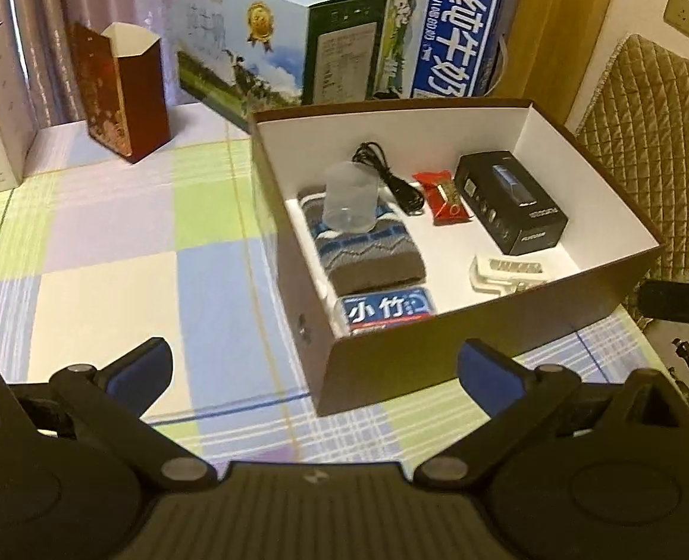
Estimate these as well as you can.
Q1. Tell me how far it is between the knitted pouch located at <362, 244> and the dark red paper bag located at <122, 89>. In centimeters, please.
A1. I get 30.8 cm.

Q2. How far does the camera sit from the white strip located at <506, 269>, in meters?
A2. The depth is 0.425 m.

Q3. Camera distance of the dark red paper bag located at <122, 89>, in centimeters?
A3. Maybe 40.6 cm.

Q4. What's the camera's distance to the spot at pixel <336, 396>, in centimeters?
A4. 31.1 cm or so.

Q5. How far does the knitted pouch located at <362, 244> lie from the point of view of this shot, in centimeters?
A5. Maybe 41.6 cm.

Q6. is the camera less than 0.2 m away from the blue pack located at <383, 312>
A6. no

